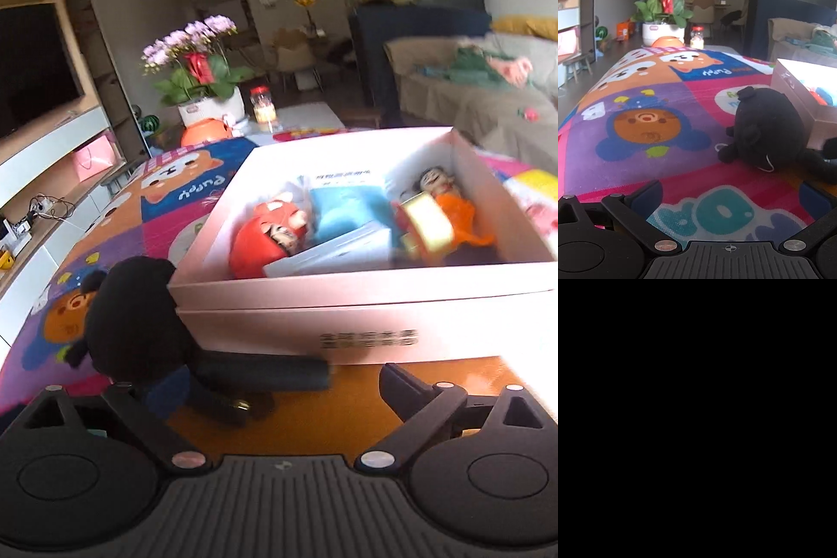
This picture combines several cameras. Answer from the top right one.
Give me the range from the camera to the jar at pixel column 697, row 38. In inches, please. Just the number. 47.0
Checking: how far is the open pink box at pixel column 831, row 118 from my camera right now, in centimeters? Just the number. 18.7
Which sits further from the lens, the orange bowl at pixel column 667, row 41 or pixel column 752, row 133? orange bowl at pixel column 667, row 41
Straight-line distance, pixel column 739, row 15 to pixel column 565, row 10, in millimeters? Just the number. 3007
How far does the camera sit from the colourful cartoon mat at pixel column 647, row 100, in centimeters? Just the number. 31.1
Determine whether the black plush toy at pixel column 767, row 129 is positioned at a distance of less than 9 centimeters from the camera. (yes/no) no
